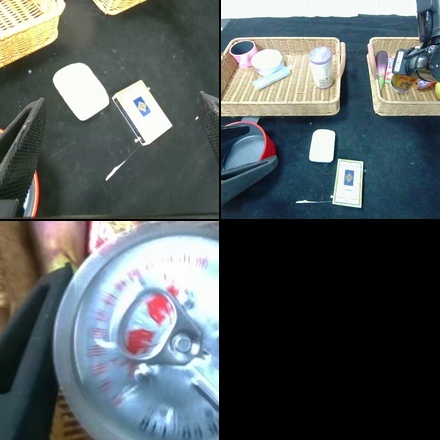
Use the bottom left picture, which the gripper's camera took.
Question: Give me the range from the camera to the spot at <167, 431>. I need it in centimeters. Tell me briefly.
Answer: It's about 8.3 cm away.

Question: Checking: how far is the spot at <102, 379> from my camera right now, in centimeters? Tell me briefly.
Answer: 8.5 cm from the camera.

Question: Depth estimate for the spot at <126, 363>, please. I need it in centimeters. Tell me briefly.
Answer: Somewhere near 8.4 cm.

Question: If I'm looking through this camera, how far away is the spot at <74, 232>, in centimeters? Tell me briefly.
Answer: Looks like 21.2 cm.

